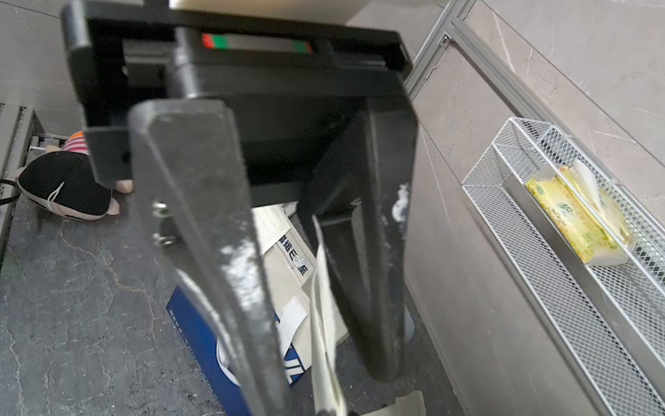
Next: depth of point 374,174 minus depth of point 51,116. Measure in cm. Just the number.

-60.1

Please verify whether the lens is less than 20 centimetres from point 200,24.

yes

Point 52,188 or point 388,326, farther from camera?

point 52,188

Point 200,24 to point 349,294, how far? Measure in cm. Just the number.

8.5

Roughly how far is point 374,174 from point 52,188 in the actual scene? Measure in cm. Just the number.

57.0

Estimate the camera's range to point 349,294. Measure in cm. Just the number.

12.3

